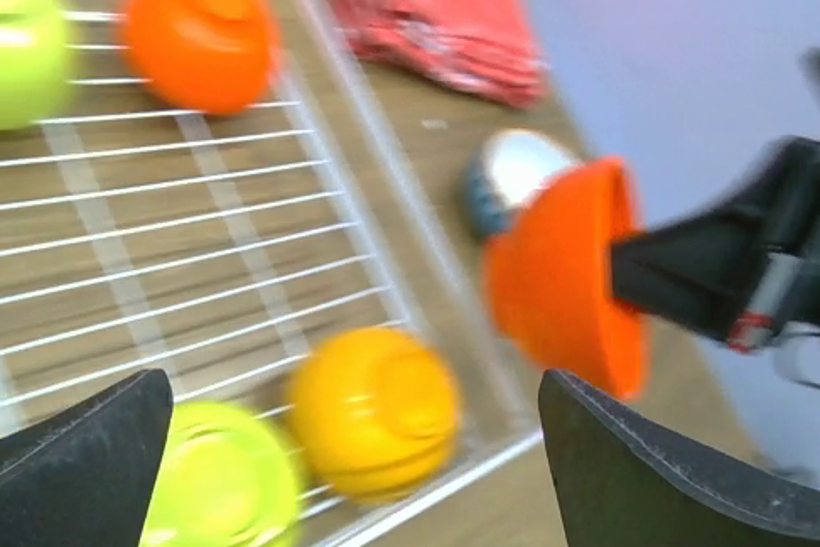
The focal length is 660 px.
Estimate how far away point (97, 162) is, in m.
0.44
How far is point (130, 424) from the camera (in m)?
0.13
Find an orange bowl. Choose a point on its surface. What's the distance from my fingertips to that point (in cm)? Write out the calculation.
Where the fingertips would meet: at (352, 388), depth ≈ 14.9 cm
Orange bowl: at (198, 22), depth ≈ 41.3 cm
Forward = object depth - fingertip depth = 41.3 - 14.9 = 26.4 cm
Right of the fingertips ≈ -10.8 cm
Down from the fingertips ≈ -19.6 cm
Distance = √(forward² + right² + down²) = √(26.4² + (-10.8)² + (-19.6)²) = 34.6 cm
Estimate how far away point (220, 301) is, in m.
0.45
